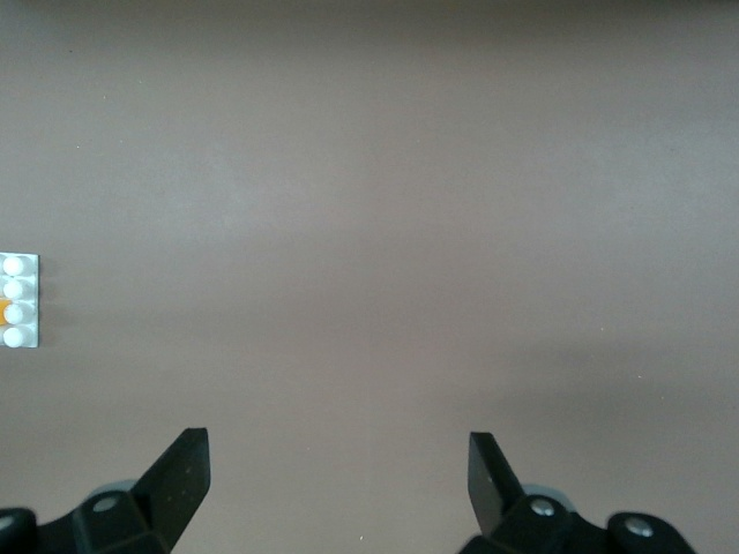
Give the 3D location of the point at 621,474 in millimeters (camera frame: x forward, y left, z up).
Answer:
(581, -327, -258)

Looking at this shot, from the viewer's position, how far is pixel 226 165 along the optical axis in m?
0.58

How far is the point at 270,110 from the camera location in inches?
22.62

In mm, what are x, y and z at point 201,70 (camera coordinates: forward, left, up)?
(576, 222, 270)

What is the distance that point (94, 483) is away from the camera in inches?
24.41

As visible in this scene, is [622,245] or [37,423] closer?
[622,245]

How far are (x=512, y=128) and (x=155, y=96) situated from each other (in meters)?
0.46

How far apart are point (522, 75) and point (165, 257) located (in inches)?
20.39

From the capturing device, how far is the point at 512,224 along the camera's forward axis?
1.865 ft

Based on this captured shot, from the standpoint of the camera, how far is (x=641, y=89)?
0.55 m

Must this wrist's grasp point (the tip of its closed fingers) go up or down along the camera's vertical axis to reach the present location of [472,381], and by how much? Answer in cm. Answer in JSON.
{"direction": "down", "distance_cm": 7.5}

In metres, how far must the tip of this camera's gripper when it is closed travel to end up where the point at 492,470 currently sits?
0.06

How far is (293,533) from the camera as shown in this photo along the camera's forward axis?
610 millimetres

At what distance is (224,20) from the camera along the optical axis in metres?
0.57

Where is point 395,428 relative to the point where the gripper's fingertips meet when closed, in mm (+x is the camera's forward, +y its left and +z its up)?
(430, -41, -140)

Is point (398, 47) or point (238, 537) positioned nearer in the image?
point (398, 47)

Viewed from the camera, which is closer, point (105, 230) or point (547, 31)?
point (547, 31)

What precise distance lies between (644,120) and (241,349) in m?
0.59

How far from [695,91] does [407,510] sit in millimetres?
650

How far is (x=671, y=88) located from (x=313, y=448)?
64.9 centimetres

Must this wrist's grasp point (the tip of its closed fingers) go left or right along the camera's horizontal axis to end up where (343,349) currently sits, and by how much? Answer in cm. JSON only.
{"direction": "left", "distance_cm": 2.7}

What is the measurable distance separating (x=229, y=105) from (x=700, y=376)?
0.70m

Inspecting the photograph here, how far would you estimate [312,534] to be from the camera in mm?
608

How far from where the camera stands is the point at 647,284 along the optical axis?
0.56 metres

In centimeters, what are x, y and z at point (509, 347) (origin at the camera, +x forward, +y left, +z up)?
(57.9, -17.8, -9.0)
